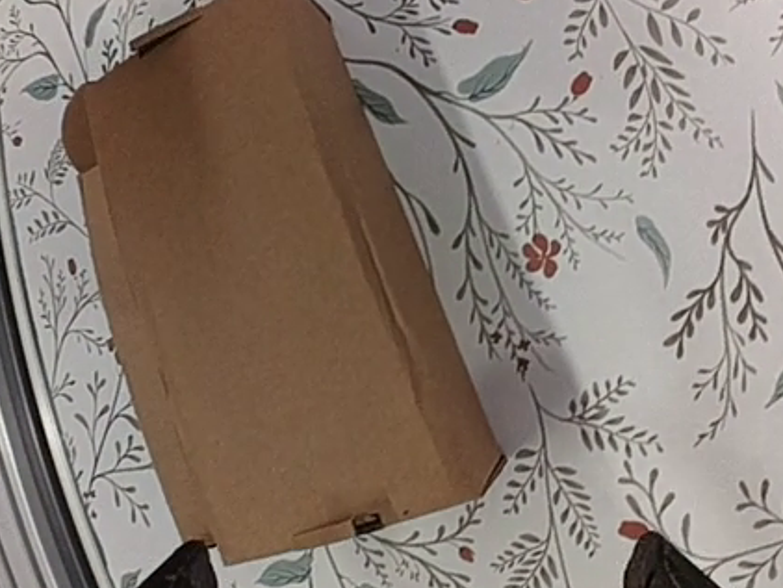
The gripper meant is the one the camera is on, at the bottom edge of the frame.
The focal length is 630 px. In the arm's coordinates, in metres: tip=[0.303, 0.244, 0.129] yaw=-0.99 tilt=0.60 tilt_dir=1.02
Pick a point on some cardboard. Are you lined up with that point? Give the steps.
Cardboard: at (308, 405)
Where the gripper would land if lowered straight down: (519, 435)
Offset right in the image ≈ -0.052 m
Offset up in the image ≈ 0.017 m
Image right, in the arm's axes = (cos(yaw), sin(yaw)) = (cos(-0.99), sin(-0.99)) = (0.549, -0.836)
Image up, in the arm's axes = (-sin(yaw), cos(yaw)) = (0.836, 0.549)
Move = offset right · image right + offset up · image up = -0.052 · (0.549, -0.836) + 0.017 · (0.836, 0.549) = (-0.014, 0.053) m
Target = tip + move = (0.303, 0.244) + (-0.014, 0.053) = (0.289, 0.297) m
Length of the move = √((-0.014)² + 0.053²) = 0.055 m
Lined up (within 0.02 m)? 0.055 ≥ 0.02, so no
